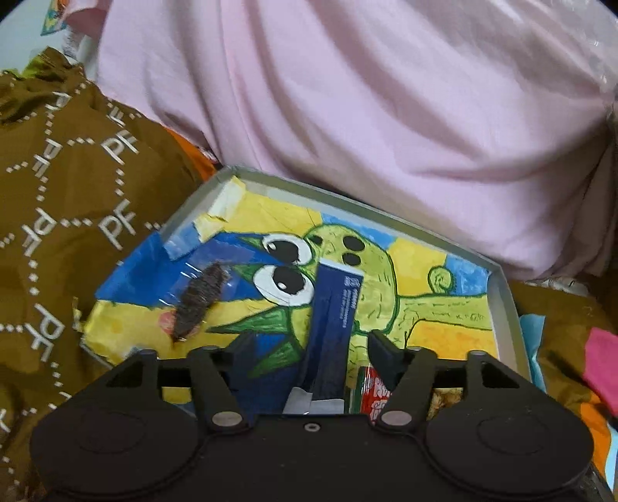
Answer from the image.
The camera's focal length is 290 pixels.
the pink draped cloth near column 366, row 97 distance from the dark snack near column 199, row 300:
27 cm
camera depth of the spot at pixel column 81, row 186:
16 cm
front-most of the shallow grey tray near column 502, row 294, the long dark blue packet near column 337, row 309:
the long dark blue packet
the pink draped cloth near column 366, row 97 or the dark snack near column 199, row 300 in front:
the dark snack
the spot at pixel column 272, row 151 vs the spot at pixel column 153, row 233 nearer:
the spot at pixel column 153, row 233
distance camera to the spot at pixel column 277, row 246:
28 cm
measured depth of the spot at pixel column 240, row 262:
26 cm
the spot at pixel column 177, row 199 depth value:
24 cm
